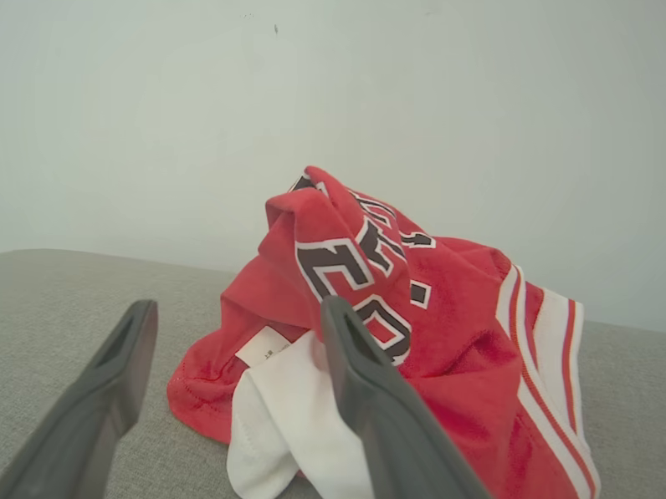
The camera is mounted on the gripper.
Q1. Can you tell how far point (149, 138) is from the camera in centimetres?
A1. 59.7 cm.

Q2. Can you tell how far point (444, 367) is from the camera in centimetres?
A2. 17.8 cm.

Q3. Can you tell how far point (655, 147) is from the camera in centimetres?
A3. 44.6 cm.

Q4. Can you tell how far point (443, 287) is from the camera in centimetres?
A4. 19.9 cm.

Q5. Can you tell how far point (115, 197) is from the camera in centimetres?
A5. 64.7 cm.

Q6. Can you tell how far point (137, 193) is from the camera in centimetres?
A6. 63.2 cm.

